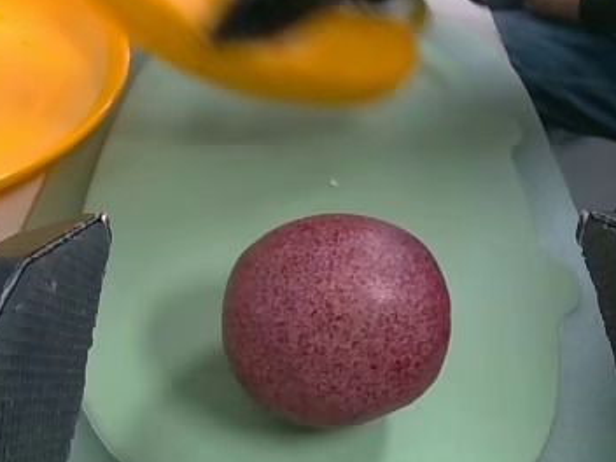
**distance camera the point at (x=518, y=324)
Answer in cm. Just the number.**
24.0

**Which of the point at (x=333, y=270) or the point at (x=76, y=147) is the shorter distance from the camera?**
point at (x=333, y=270)

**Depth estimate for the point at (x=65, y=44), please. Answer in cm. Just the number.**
31.2

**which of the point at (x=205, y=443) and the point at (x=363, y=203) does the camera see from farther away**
point at (x=363, y=203)

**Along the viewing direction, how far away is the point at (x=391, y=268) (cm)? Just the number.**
17.8

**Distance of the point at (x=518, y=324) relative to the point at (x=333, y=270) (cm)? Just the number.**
9.6

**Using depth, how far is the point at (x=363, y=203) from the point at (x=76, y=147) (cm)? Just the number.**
11.5

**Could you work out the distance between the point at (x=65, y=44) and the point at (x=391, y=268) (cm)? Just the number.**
21.3

